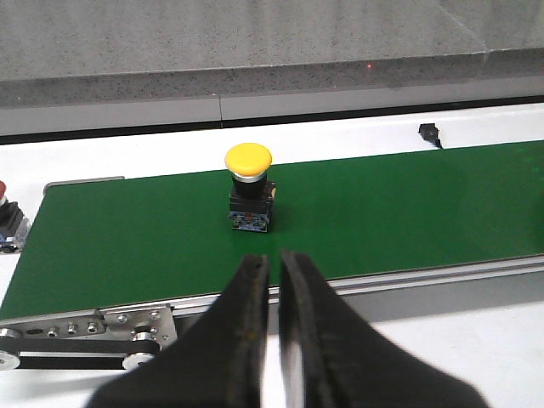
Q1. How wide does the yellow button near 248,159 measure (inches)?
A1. roughly 1.4 inches

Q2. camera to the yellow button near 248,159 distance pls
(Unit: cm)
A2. roughly 31.8 centimeters

